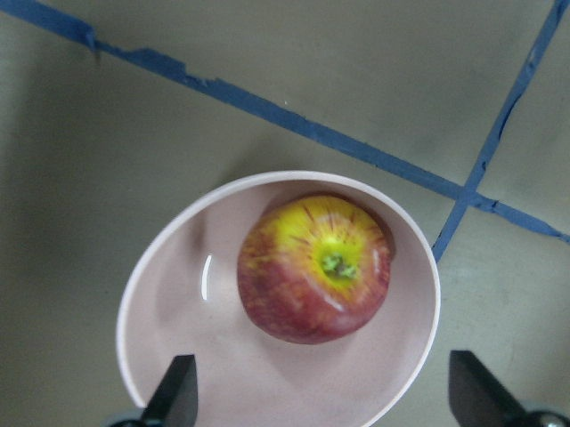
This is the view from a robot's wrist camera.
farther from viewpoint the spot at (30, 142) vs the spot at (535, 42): The spot at (535, 42)
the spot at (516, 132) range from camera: 26.1 cm
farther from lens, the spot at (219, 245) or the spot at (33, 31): The spot at (219, 245)
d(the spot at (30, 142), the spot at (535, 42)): 28.6 cm
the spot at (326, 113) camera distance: 23.1 cm
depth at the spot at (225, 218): 23.3 cm
